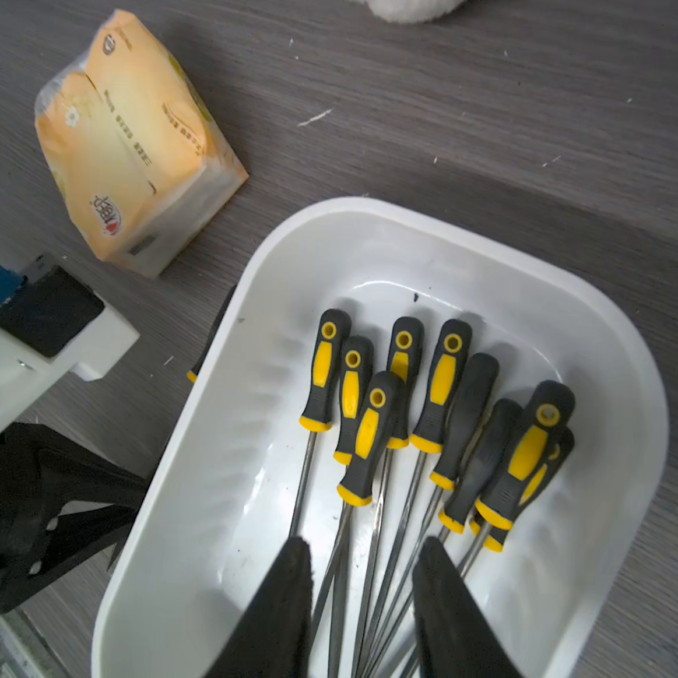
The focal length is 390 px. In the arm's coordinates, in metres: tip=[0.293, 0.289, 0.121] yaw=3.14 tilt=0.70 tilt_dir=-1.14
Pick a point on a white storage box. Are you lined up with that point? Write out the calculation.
White storage box: pixel (361, 256)
Where the gripper would land if it went straight down: (371, 554)
Error right in the picture: about -0.034 m
Error up in the picture: about 0.100 m
Picture right, in the arm's axes = (cos(yaw), sin(yaw)) = (cos(3.14), sin(3.14)) = (-1.000, 0.002)
Picture up, in the arm's axes = (-sin(yaw), cos(yaw)) = (-0.002, -1.000)
Move = error right * picture right + error up * picture up = -0.034 * (-1.000, 0.002) + 0.100 * (-0.002, -1.000) = (0.034, -0.100) m
Target = tip + move = (0.293, 0.289) + (0.034, -0.100) = (0.327, 0.189) m
Length of the move = sqrt(0.034^2 + (-0.100)^2) = 0.106 m
Lined up (within 0.02 m)? 0.106 >= 0.02, so no
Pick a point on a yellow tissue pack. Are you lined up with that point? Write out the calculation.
Yellow tissue pack: pixel (143, 161)
Where the gripper would land if it went straight down: (371, 554)
Error right in the picture: about -0.163 m
Error up in the picture: about 0.163 m
Picture right, in the arm's axes = (cos(yaw), sin(yaw)) = (cos(3.14), sin(3.14)) = (-1.000, 0.002)
Picture up, in the arm's axes = (-sin(yaw), cos(yaw)) = (-0.002, -1.000)
Move = error right * picture right + error up * picture up = -0.163 * (-1.000, 0.002) + 0.163 * (-0.002, -1.000) = (0.163, -0.163) m
Target = tip + move = (0.293, 0.289) + (0.163, -0.163) = (0.456, 0.126) m
Length of the move = sqrt(0.163^2 + (-0.163)^2) = 0.231 m
Lined up (within 0.02 m)? 0.231 >= 0.02, so no
